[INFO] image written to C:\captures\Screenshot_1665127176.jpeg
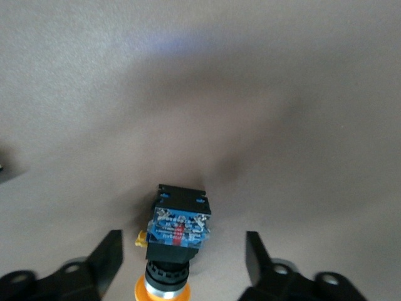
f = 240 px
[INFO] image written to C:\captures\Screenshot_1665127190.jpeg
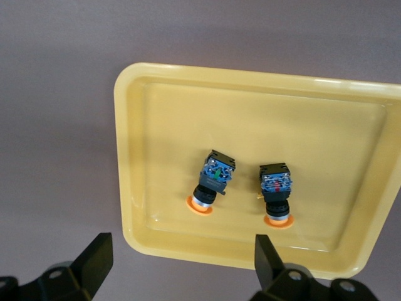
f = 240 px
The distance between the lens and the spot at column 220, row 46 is 264 mm.
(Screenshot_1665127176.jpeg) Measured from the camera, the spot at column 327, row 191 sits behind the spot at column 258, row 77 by 30 mm.
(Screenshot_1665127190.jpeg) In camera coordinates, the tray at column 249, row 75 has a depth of 248 mm.
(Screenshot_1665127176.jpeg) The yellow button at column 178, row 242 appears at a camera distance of 135 mm.
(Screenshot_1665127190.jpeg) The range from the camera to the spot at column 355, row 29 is 246 mm.
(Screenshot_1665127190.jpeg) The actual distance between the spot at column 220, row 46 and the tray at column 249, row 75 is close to 49 mm.
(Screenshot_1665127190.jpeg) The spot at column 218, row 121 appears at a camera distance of 296 mm.
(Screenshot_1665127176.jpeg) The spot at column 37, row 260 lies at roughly 168 mm from the camera.
